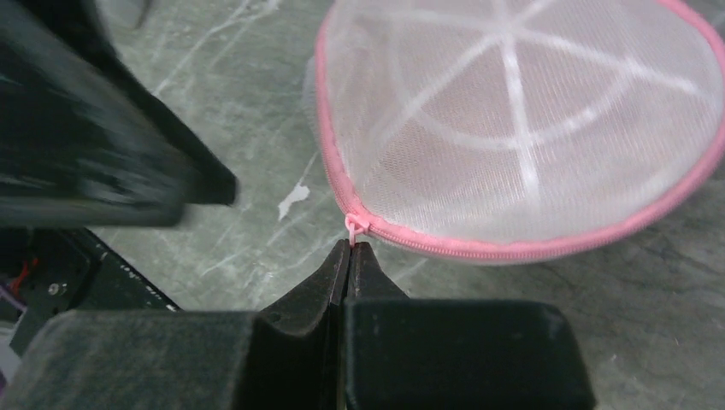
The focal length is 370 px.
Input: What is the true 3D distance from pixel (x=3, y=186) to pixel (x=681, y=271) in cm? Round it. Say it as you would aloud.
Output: twenty-seven centimetres
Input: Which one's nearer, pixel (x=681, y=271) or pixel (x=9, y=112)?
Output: pixel (x=9, y=112)
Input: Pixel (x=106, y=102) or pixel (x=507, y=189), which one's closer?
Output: pixel (x=106, y=102)
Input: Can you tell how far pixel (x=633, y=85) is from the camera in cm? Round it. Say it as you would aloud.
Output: thirteen centimetres
